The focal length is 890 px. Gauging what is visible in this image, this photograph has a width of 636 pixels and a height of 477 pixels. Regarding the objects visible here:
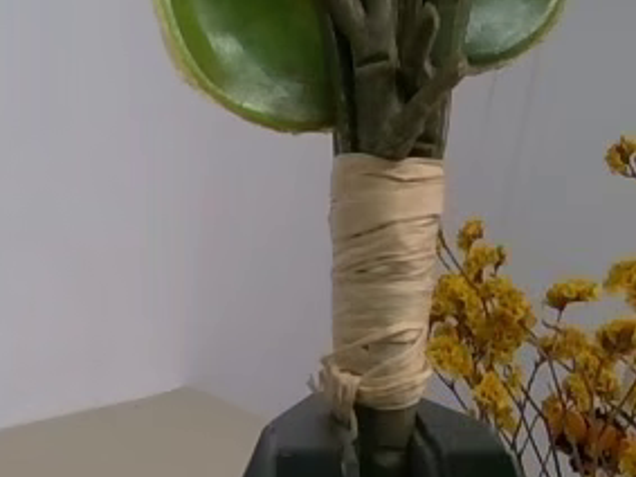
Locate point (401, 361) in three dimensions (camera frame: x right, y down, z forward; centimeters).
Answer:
(0.8, 1.2, 8.7)

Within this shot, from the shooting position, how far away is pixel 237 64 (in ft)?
0.30

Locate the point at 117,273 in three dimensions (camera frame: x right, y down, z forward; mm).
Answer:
(-192, 34, 845)

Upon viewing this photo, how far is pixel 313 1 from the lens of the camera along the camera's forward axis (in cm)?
9.3

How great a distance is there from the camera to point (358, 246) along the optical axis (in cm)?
8.9

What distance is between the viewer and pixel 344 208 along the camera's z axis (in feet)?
0.30

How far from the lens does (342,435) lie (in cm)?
8.1

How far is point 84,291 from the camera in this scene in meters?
0.81

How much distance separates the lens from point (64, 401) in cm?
80.7

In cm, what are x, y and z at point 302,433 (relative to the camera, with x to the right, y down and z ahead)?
(-0.2, 1.8, 8.1)

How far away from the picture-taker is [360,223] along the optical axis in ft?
0.29

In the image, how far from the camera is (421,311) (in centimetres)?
8.9
